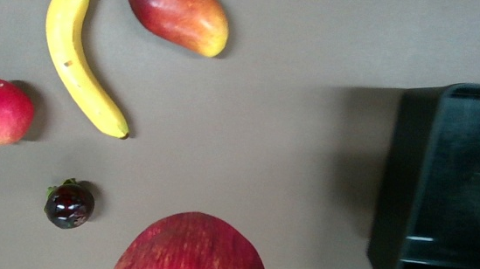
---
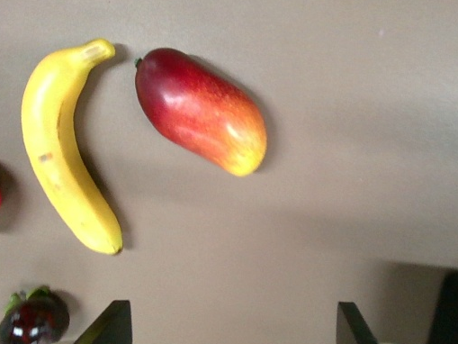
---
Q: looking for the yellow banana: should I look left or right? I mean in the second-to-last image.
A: left
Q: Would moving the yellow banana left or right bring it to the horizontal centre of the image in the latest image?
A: right
